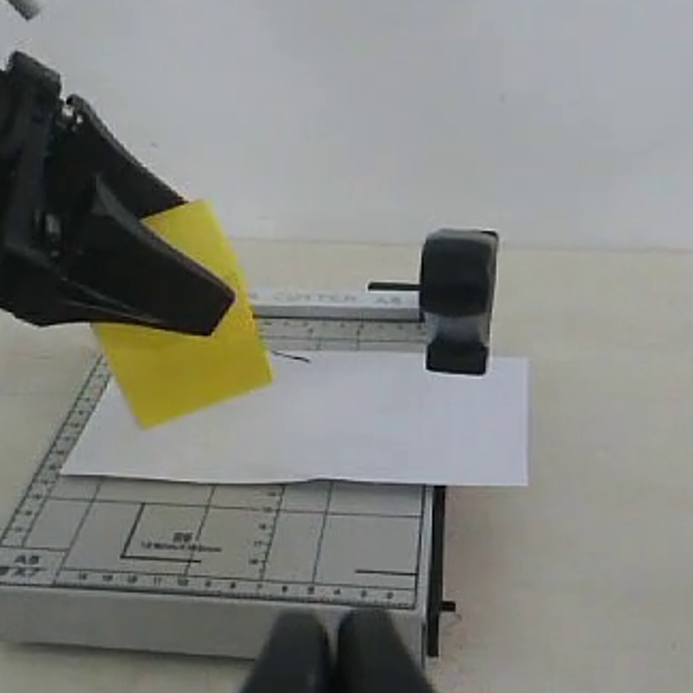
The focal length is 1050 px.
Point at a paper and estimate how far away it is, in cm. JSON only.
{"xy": [356, 416], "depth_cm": 48.5}
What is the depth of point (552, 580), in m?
0.448
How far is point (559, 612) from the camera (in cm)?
43.4
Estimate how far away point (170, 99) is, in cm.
65.8
